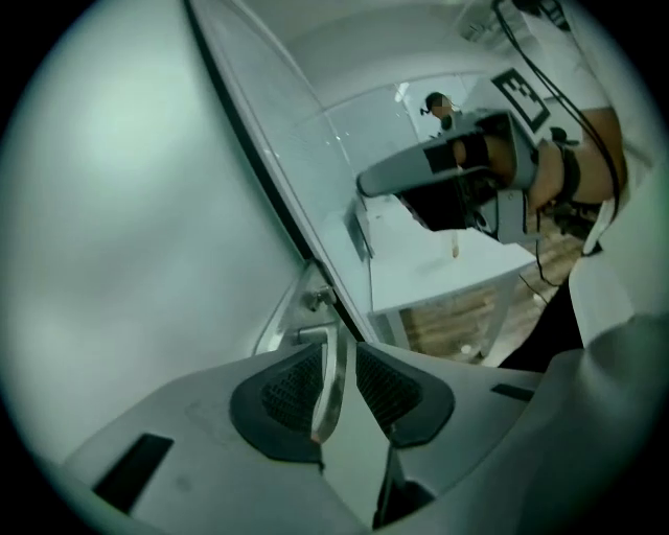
Query: Given pixel (417, 327) and pixel (204, 247), return the one closer to the camera. Tell me briefly.
Result: pixel (204, 247)
Query: Given pixel (369, 132) and pixel (289, 253), return the one closer to the camera. Tell me briefly.
Result: pixel (289, 253)
Query: nearer the camera? pixel (361, 248) or pixel (195, 274)
Tell me briefly.
Result: It looks like pixel (195, 274) is nearer.
Query: What depth would a depth sensor at the camera report for pixel (294, 206)? Tell me briefly.
Result: Estimated at 205mm.
